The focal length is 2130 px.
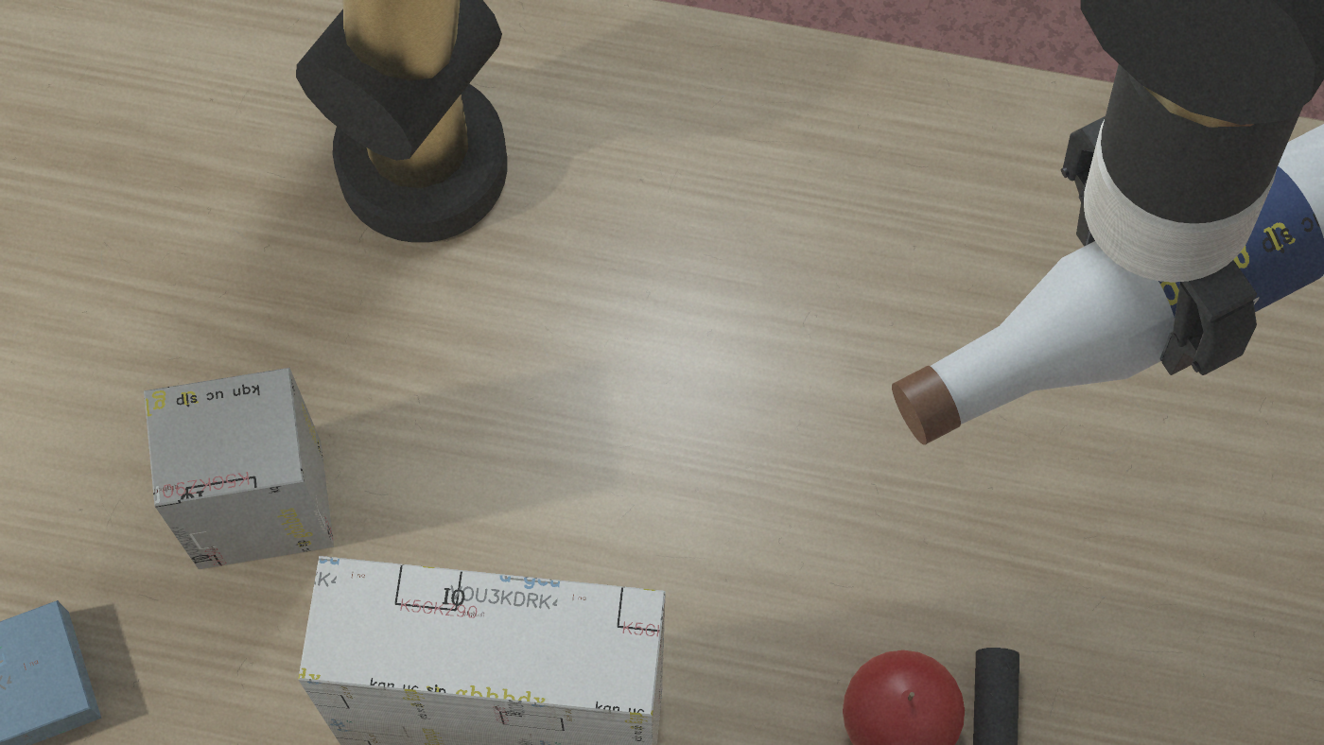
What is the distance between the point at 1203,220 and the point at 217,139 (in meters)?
0.743

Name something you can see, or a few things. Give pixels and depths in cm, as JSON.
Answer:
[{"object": "bottle", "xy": [1114, 311], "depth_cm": 90.4}]

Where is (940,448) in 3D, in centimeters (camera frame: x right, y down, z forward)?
(16.7, 4.6, 127.6)

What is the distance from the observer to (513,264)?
1.319 meters

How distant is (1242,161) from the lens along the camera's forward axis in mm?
749

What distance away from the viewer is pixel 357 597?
3.317ft

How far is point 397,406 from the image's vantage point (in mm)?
1284

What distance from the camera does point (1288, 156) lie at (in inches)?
36.55

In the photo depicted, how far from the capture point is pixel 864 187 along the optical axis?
4.396 feet

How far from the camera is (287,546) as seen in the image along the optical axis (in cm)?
123.5

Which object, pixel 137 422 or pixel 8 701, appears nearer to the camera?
pixel 8 701

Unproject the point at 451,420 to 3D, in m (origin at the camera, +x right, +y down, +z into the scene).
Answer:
(-0.126, 0.029, 1.281)

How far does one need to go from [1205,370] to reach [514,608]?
341 mm

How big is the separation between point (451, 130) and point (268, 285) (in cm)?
15.8

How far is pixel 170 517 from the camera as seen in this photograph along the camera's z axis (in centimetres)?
115.4

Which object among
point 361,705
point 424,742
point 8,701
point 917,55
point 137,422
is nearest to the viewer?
point 361,705

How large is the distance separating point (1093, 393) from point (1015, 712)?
210 mm

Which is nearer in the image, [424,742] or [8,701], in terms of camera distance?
[424,742]
